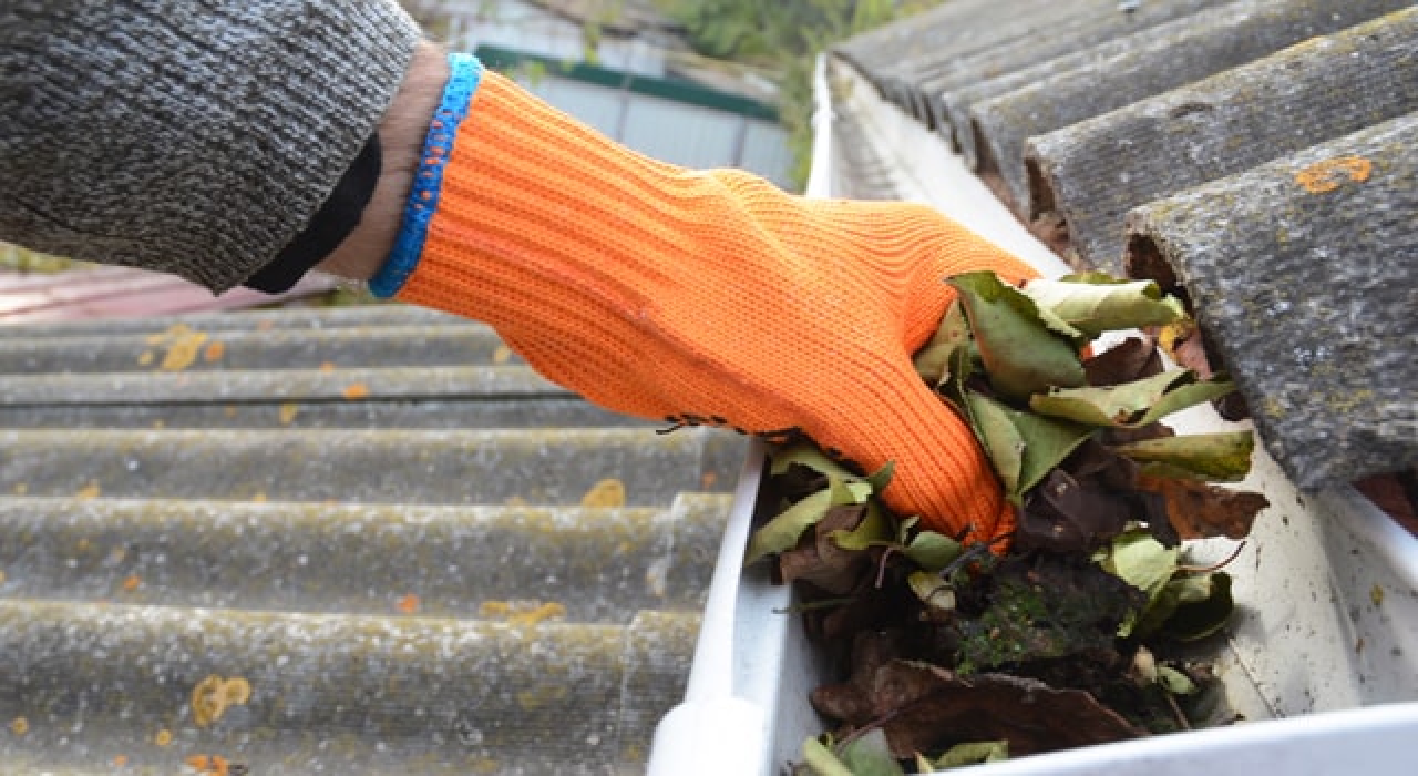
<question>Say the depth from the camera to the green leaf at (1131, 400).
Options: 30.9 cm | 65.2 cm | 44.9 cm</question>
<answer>44.9 cm</answer>
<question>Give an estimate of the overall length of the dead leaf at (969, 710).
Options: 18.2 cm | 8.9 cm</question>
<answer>8.9 cm</answer>
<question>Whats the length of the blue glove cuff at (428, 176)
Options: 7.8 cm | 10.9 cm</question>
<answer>7.8 cm</answer>
